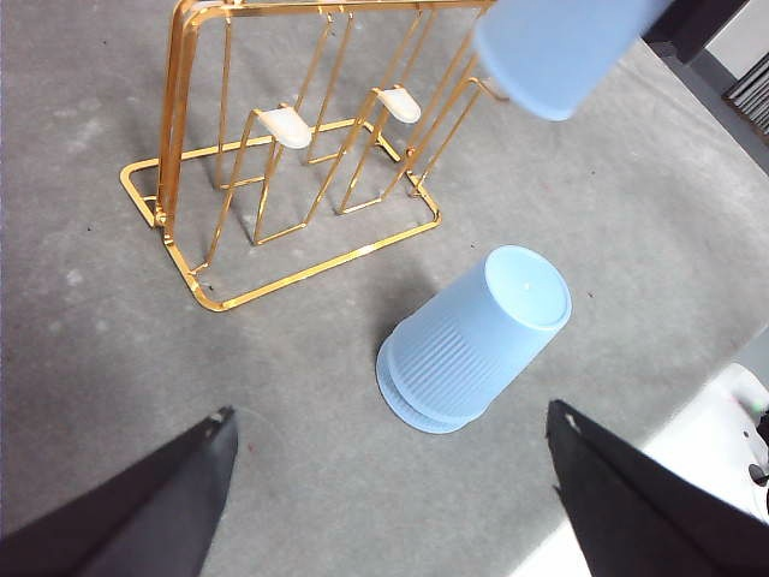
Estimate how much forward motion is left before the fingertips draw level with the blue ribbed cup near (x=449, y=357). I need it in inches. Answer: Estimated 7 in.
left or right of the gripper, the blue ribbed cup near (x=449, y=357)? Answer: Right, no doubt.
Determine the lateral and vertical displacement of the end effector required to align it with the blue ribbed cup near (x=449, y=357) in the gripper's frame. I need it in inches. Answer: The gripper should go 1 in right and 3 in down.
